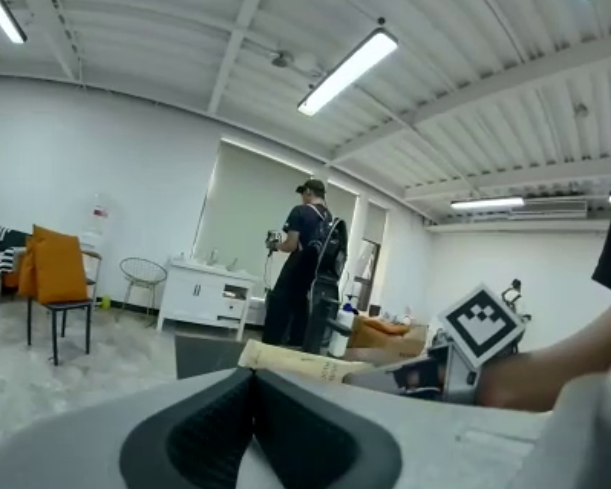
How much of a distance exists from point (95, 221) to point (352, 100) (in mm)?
3293

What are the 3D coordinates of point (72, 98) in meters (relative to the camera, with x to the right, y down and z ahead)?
(-2.962, -2.076, 1.826)

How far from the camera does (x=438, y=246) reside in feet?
17.113

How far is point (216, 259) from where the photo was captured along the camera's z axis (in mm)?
2913

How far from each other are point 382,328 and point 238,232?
90.28 inches

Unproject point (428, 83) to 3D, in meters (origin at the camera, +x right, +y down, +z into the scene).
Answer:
(1.259, -1.553, 1.983)

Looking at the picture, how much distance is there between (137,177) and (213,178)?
3.355ft

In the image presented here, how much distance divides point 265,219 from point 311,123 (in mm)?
1511

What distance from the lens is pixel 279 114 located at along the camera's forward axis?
294.0 cm

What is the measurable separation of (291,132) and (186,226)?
2.063m

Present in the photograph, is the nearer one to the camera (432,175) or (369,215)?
(432,175)

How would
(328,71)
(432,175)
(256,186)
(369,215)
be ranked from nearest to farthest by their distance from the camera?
(328,71) < (256,186) < (432,175) < (369,215)

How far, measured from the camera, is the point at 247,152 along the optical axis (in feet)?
10.589

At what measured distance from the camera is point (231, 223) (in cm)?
305.0

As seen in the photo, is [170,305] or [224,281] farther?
[224,281]

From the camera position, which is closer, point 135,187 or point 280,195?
point 135,187

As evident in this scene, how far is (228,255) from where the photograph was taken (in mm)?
3001

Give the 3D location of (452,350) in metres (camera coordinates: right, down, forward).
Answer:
(0.141, 0.095, 0.195)

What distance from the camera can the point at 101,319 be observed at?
1.776 meters

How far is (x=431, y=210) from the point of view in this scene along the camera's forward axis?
4.965 m

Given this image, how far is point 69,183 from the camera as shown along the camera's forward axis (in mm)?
1873

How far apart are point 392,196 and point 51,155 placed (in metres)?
5.778

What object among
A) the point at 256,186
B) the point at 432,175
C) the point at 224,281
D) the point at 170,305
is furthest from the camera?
the point at 432,175
